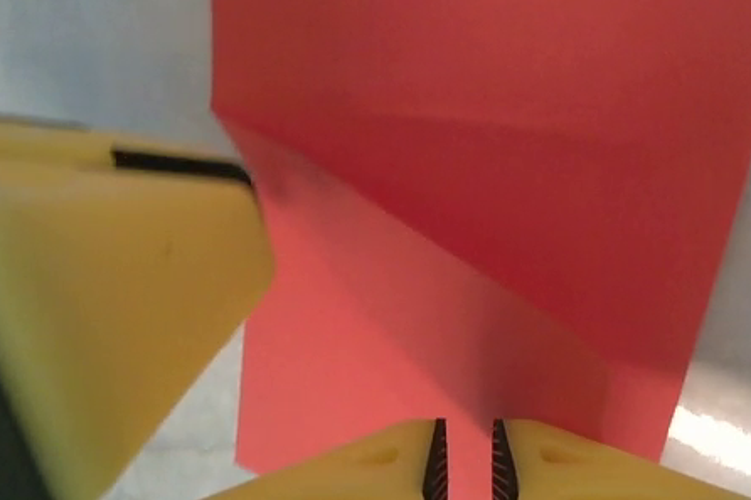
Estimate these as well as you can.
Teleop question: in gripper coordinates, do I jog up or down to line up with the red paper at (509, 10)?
up
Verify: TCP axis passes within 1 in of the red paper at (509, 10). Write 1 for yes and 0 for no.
0
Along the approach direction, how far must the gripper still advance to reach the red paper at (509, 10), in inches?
1.8
